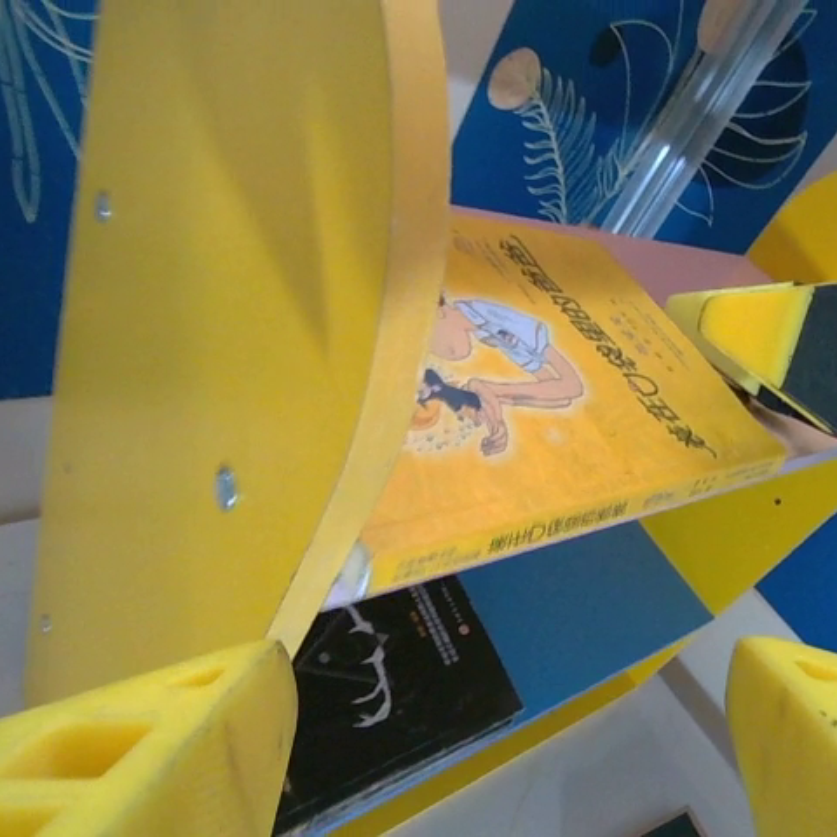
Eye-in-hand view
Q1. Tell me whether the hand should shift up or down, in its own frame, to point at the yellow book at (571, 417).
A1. Down.

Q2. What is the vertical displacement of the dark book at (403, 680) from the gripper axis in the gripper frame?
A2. 23.8 centimeters down.

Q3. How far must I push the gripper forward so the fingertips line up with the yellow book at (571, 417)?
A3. 13.9 centimeters.

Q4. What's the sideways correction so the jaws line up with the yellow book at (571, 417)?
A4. 2.1 centimeters right.

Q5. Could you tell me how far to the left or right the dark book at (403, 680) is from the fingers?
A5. 5.9 centimeters left.

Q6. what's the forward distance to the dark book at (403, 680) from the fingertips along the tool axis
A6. 22.2 centimeters.

